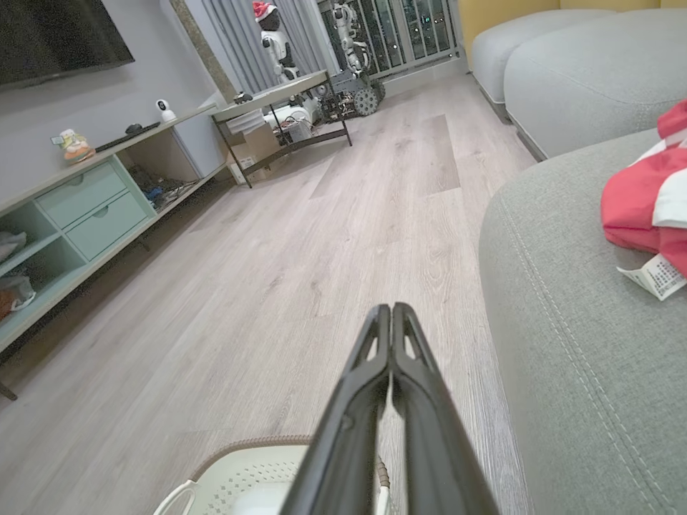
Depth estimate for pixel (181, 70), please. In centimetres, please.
277.0 cm.

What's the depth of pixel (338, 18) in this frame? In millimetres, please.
2952 mm.

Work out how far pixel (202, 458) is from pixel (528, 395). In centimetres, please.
70.1 cm.

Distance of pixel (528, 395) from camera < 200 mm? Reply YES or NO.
NO.

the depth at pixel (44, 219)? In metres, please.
1.465 m.

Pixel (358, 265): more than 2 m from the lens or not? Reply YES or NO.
NO.

